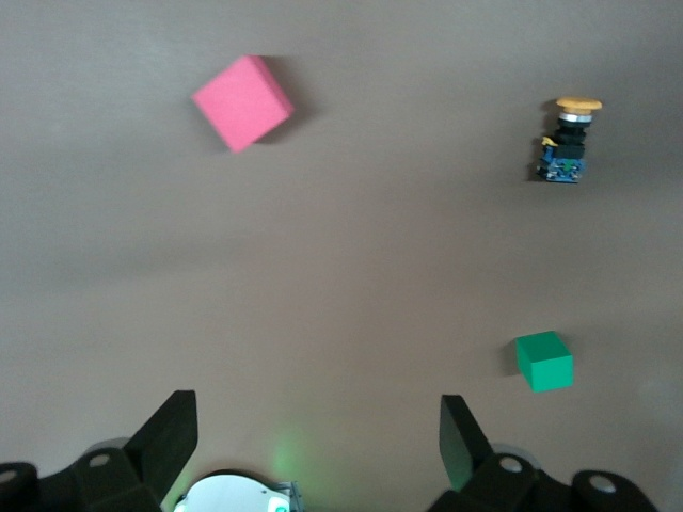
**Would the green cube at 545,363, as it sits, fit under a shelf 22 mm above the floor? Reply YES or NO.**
NO.

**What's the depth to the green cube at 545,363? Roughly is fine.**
Around 492 mm.

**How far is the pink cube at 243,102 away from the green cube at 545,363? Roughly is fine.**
Around 439 mm.

